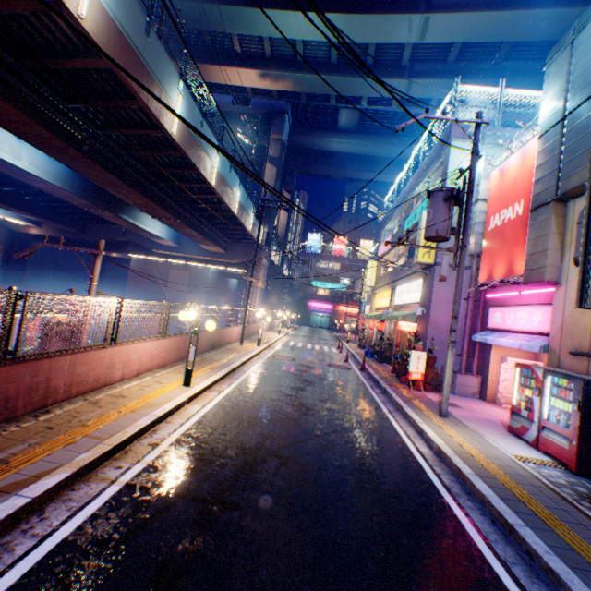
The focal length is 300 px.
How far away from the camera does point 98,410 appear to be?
606cm

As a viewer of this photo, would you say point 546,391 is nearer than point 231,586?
No

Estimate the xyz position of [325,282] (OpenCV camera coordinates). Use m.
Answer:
(6.53, -2.91, 64.31)

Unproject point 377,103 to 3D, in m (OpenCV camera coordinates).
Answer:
(8.40, -19.71, 30.39)

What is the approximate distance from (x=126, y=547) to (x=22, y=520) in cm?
127

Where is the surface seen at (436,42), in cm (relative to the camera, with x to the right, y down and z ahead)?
(1006, -1811, 2111)

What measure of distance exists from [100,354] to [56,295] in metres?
1.99

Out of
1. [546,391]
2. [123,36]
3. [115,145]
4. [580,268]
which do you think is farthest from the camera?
[115,145]

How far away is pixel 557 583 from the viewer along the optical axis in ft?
11.4

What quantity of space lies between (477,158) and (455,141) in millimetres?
6249

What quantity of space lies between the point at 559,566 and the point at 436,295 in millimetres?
11069

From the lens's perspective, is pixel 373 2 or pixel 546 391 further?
pixel 373 2

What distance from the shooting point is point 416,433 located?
8008 millimetres

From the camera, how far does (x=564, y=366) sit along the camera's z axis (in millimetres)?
8164

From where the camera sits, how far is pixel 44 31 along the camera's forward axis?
853 cm

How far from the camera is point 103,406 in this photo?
20.6 feet

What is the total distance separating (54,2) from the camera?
7.37 m

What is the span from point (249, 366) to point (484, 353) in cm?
1051

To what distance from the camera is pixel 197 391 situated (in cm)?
820

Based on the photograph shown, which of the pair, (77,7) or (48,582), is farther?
(77,7)

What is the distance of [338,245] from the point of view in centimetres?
6650

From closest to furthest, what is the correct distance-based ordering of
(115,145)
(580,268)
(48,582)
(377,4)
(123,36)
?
(48,582)
(580,268)
(123,36)
(115,145)
(377,4)

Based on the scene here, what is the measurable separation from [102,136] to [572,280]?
18132 mm
